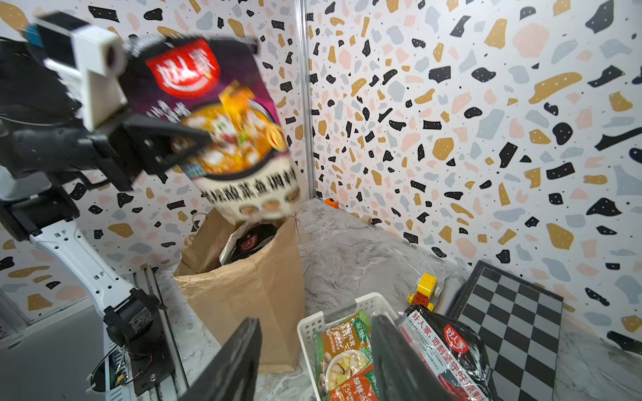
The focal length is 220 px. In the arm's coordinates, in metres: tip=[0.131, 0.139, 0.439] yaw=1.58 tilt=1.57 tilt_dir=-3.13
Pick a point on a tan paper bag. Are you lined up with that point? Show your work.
Tan paper bag: at (243, 288)
Going straight down, the gripper lands: below the picture
Gap right in the picture ≈ -0.130 m
Gap up in the picture ≈ 0.204 m
Picture right, in the arm's axes = (cos(yaw), sin(yaw)) = (cos(1.58), sin(1.58)) = (-0.009, 1.000)
Picture up, in the arm's axes = (-sin(yaw), cos(yaw)) = (-1.000, -0.009)
Move = gap right × picture right + gap up × picture up = -0.130 × (-0.009, 1.000) + 0.204 × (-1.000, -0.009) = (-0.203, -0.132) m
Goal = tip + move = (0.131, 0.139) + (-0.203, -0.132) = (-0.072, 0.007) m
Length of the move = √((-0.203)² + (-0.132)²) = 0.242 m
Lined up (within 0.02 m)? 0.242 ≥ 0.02, so no
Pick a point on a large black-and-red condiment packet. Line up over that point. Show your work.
Large black-and-red condiment packet: at (464, 350)
Going straight down, the gripper lands: below the picture
Gap right in the picture ≈ 0.230 m
Gap up in the picture ≈ 0.165 m
Picture right, in the arm's axes = (cos(yaw), sin(yaw)) = (cos(1.58), sin(1.58)) = (-0.009, 1.000)
Picture up, in the arm's axes = (-sin(yaw), cos(yaw)) = (-1.000, -0.009)
Move = gap right × picture right + gap up × picture up = 0.230 × (-0.009, 1.000) + 0.165 × (-1.000, -0.009) = (-0.167, 0.229) m
Goal = tip + move = (0.131, 0.139) + (-0.167, 0.229) = (-0.036, 0.368) m
Length of the move = √((-0.167)² + 0.229²) = 0.283 m
Lined up before moving (within 0.02 m)? 0.283 ≥ 0.02, so no
